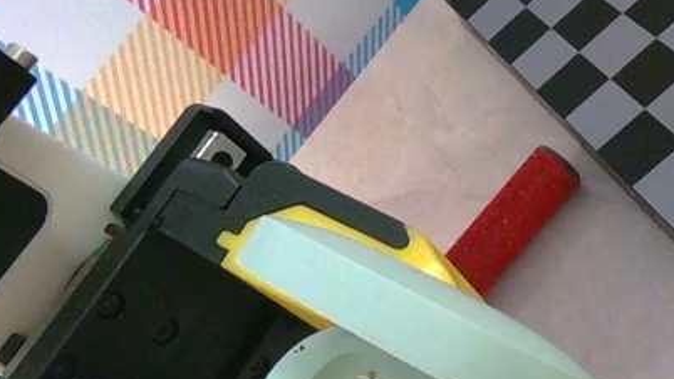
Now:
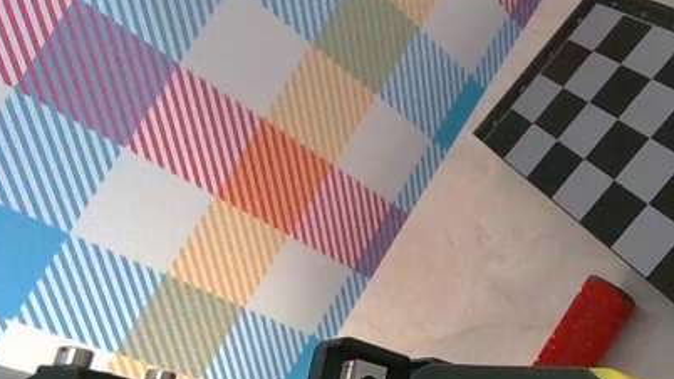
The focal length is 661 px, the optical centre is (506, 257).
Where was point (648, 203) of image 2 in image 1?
[609, 78]
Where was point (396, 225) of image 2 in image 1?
[343, 86]
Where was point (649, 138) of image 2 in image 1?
[622, 13]
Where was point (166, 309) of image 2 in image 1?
[81, 129]
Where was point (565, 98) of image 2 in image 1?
out of view
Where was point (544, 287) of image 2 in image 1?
[489, 159]
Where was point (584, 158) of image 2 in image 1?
[551, 27]
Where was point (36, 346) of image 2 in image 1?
out of view
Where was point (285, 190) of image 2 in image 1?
[227, 24]
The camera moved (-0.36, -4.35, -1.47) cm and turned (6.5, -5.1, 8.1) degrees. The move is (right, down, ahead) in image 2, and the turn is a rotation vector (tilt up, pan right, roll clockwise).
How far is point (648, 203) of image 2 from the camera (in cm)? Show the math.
Same point in image 1: (609, 78)
Lens distortion: small
Corrected for the turn = (609, 78) rotated by (-6.5, 5.1, -8.1) degrees = (646, 137)
Shift in y = 137 - 203 = -66 px
Pixels from centre = 137 - 257 = -120 px
Depth = (focal length * move down - pixels from centre * move ahead) / shift = (661 * (-4.35) - (-120) * (-1.47)) / (-66) = (-2875.35 - 176.4) / (-66) = -3051.75 / (-66) = 46.2 cm
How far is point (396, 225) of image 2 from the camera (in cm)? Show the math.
Same point in image 1: (343, 86)
Lens distortion: small
Corrected for the turn = (343, 86) rotated by (-6.5, 5.1, -8.1) degrees = (390, 186)
Shift in y = 186 - 225 = -39 px
Pixels from centre = 186 - 257 = -71 px
Depth = (focal length * move down - pixels from centre * move ahead) / shift = (661 * (-4.35) - (-71) * (-1.47)) / (-39) = (-2875.35 - 104.37) / (-39) = -2979.72 / (-39) = 76.4 cm
